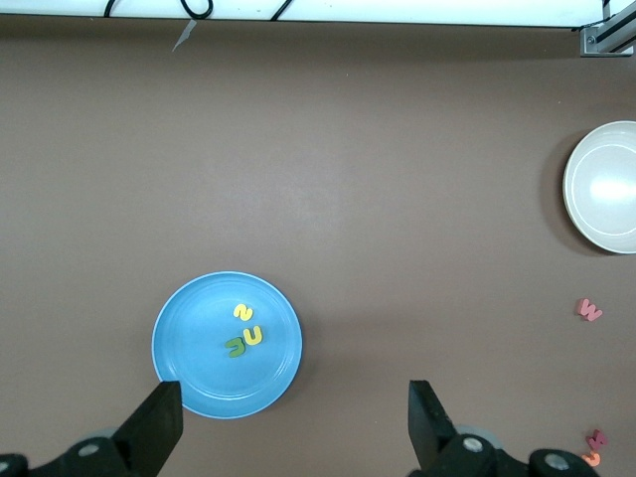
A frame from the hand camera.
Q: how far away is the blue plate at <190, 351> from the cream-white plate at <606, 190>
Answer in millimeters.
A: About 657 millimeters
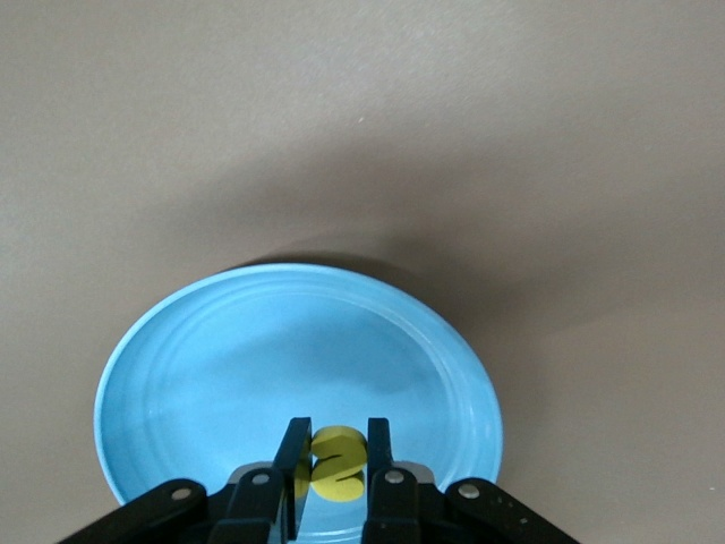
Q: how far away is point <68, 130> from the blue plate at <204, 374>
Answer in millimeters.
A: About 127 millimeters
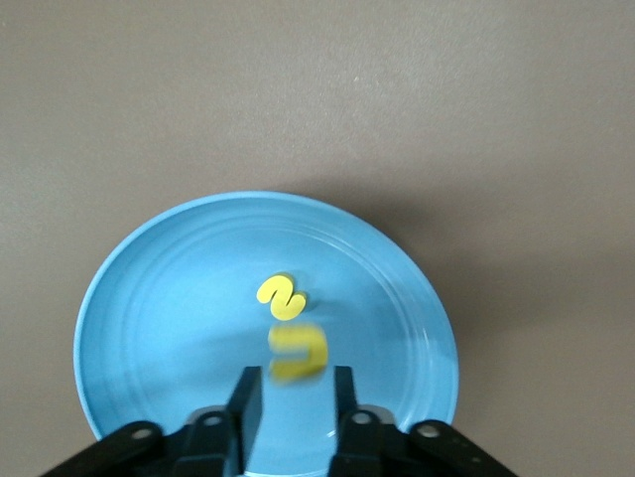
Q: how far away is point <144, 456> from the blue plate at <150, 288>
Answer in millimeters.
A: About 117 millimeters
